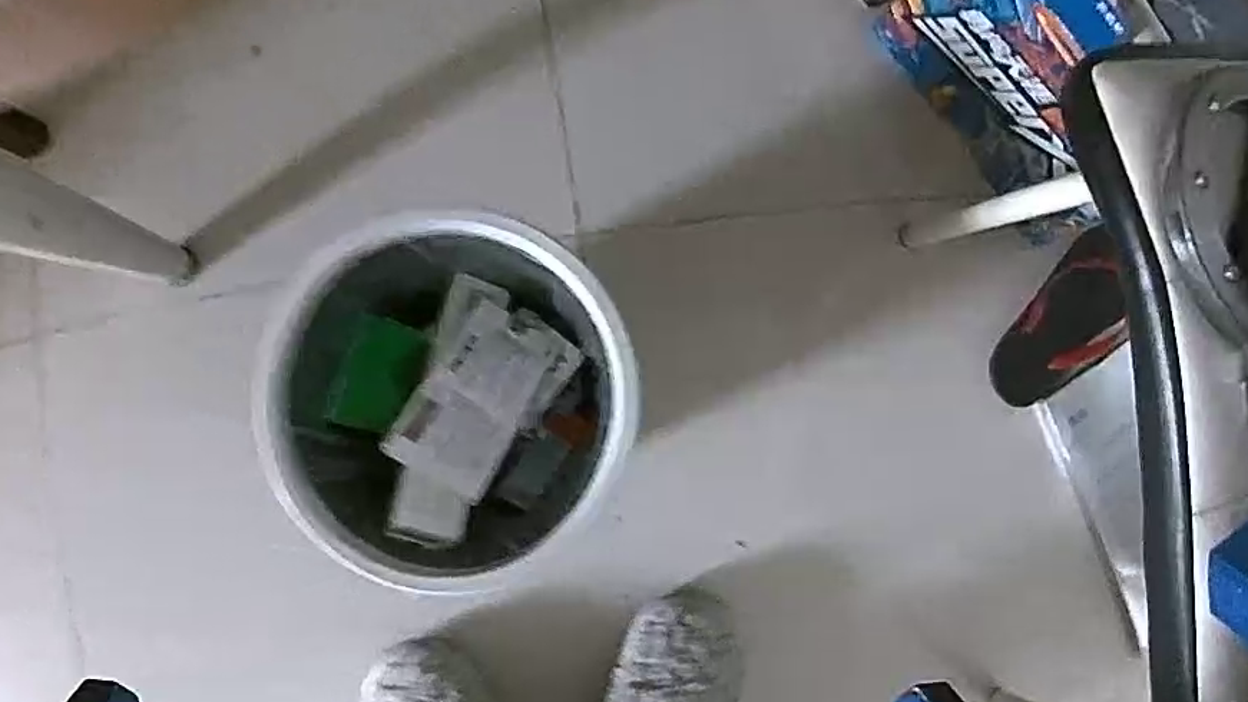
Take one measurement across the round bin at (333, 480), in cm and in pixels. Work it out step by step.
Real size ≈ 25.0 cm
Opposite edges: (282, 506), (601, 286)
Size in pixels = √((601 - 282)² + (506 - 286)²) = 388 px
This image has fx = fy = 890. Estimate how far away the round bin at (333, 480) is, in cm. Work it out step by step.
Distance from the camera = focal length · real size / size in pixels = 890 · 25.0 / 388 = 57.3 cm
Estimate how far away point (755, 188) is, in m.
0.80
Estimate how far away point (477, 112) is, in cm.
82.2
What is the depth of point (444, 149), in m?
0.82
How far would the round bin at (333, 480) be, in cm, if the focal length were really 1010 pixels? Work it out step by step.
Distance from the camera = focal length · real size / size in pixels = 1010 · 25.0 / 388 = 65.1 cm
